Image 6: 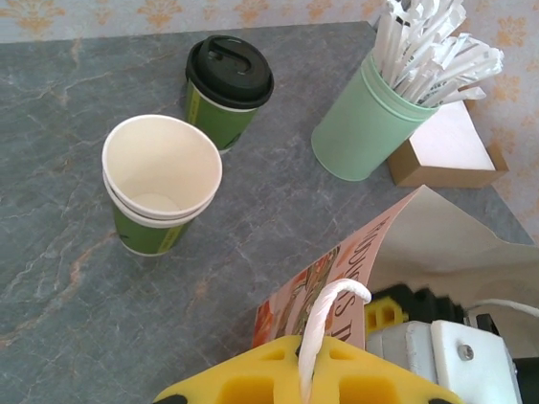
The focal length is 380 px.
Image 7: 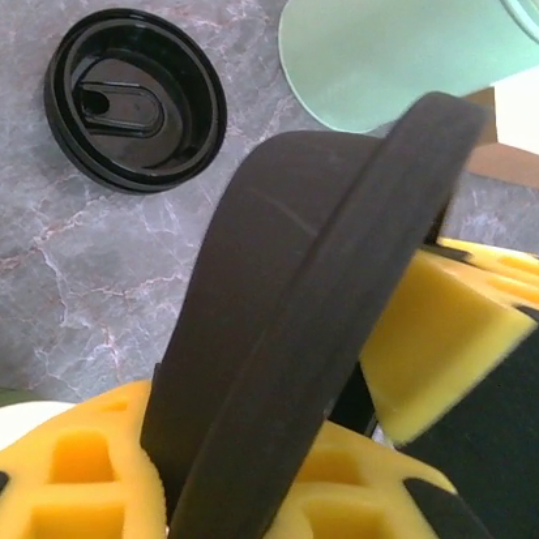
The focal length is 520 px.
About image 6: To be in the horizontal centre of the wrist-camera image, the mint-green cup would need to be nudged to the left.
